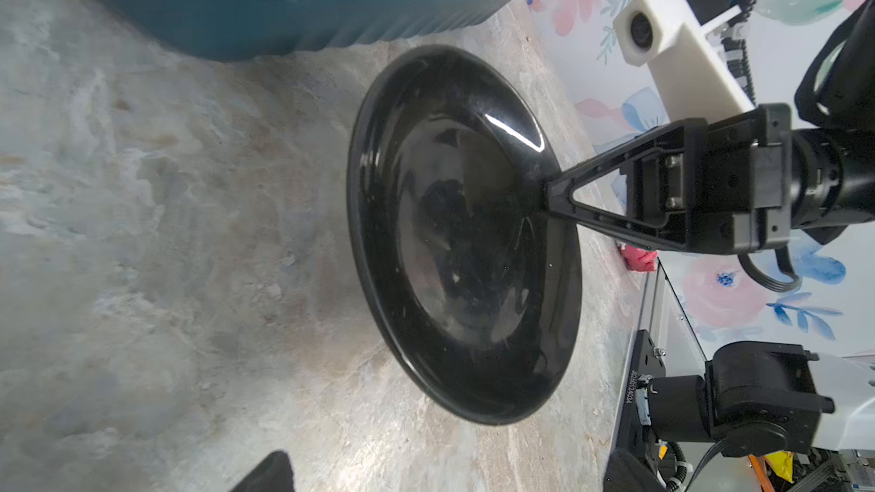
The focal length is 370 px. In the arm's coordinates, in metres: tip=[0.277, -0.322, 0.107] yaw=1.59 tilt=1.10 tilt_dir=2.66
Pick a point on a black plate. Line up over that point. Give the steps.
Black plate: pixel (466, 261)
Where the gripper would land: (302, 452)
Error right in the image: about 0.037 m
Error up in the image: about 0.075 m
Image right, in the arm's axes = (cos(yaw), sin(yaw)) = (cos(1.59), sin(1.59)) = (-0.019, 1.000)
Image up, in the arm's axes = (-sin(yaw), cos(yaw)) = (-1.000, -0.019)
Move = error right * image right + error up * image up = 0.037 * (-0.019, 1.000) + 0.075 * (-1.000, -0.019) = (-0.076, 0.036) m
Goal = tip + move = (0.277, -0.322) + (-0.076, 0.036) = (0.201, -0.286) m
Length of the move = sqrt((-0.076)^2 + 0.036^2) = 0.084 m
Lined up to begin with (within 0.02 m)? 0.084 >= 0.02, so no
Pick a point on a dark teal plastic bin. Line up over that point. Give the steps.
Dark teal plastic bin: pixel (230, 9)
Where the gripper would land: (302, 452)
Error right in the image: about -0.073 m
Error up in the image: about 0.139 m
Image right, in the arm's axes = (cos(yaw), sin(yaw)) = (cos(1.59), sin(1.59)) = (-0.019, 1.000)
Image up, in the arm's axes = (-sin(yaw), cos(yaw)) = (-1.000, -0.019)
Move = error right * image right + error up * image up = -0.073 * (-0.019, 1.000) + 0.139 * (-1.000, -0.019) = (-0.138, -0.076) m
Goal = tip + move = (0.277, -0.322) + (-0.138, -0.076) = (0.139, -0.398) m
Length of the move = sqrt((-0.138)^2 + (-0.076)^2) = 0.158 m
Lined up to begin with (within 0.02 m)? 0.158 >= 0.02, so no
